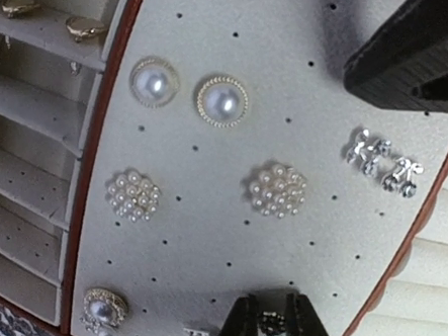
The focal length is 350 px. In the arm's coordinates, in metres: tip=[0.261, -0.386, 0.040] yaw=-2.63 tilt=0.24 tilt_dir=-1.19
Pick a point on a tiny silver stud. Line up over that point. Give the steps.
Tiny silver stud: pixel (272, 322)
Where the gripper would land: (273, 310)
Error right in the image: about -0.001 m
Error up in the image: about -0.003 m
Image right, in the arm's axes = (cos(yaw), sin(yaw)) = (cos(-2.63), sin(-2.63)) = (-0.872, -0.490)
Image up, in the arm's axes = (-sin(yaw), cos(yaw)) = (0.490, -0.872)
Move = error right * image right + error up * image up = -0.001 * (-0.872, -0.490) + (-0.003) * (0.490, -0.872) = (-0.001, 0.003) m
Goal = tip + move = (0.261, -0.386) + (-0.001, 0.003) = (0.260, -0.383) m
Distance to move = sqrt((-0.001)^2 + 0.003^2) = 0.003 m
Lined up before moving (within 0.02 m)? 0.003 < 0.02, so yes
